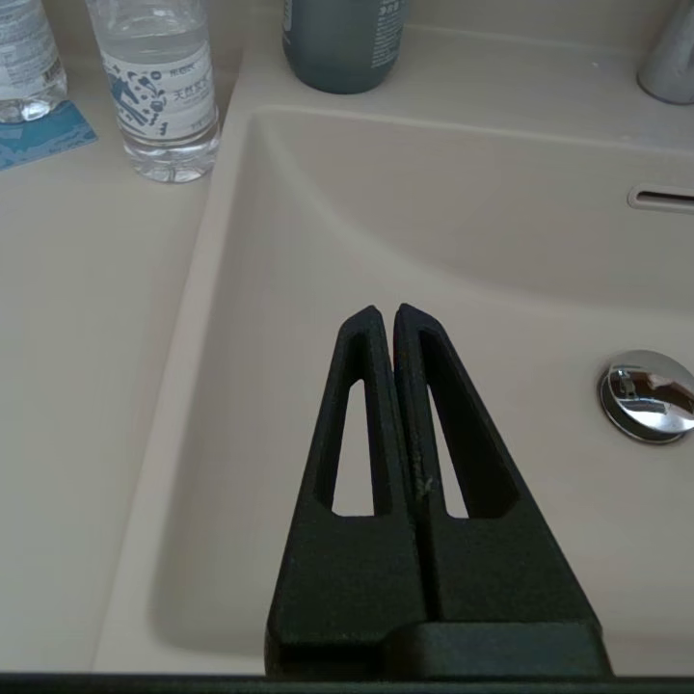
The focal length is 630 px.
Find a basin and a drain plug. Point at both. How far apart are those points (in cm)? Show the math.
Basin: pixel (486, 240), depth ≈ 45.0 cm
Drain plug: pixel (652, 395), depth ≈ 42.5 cm
Difference across the image ≈ 15.5 cm
Depth difference = 45.0 - 42.5 = 2.5 cm
Total distance = sqrt(difference across the image^2 + depth difference^2) = sqrt(15.5^2 + 2.5^2) = 15.7 cm
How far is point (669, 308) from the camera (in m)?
0.47
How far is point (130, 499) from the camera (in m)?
0.30
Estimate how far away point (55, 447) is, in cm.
31.6
